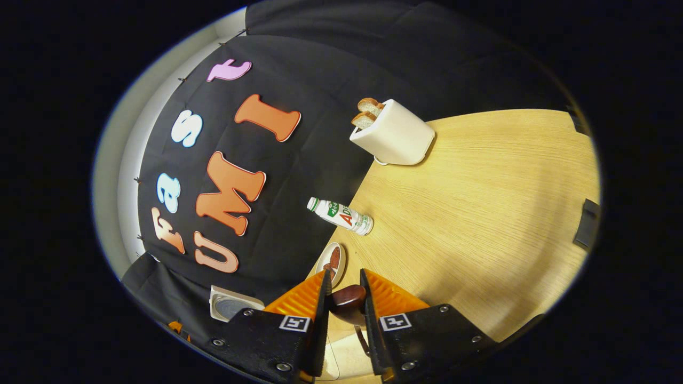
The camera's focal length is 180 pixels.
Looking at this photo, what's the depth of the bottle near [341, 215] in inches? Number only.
15.7
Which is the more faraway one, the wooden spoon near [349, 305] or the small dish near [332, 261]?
small dish
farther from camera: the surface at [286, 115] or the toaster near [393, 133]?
surface at [286, 115]
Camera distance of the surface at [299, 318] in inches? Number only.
2.5
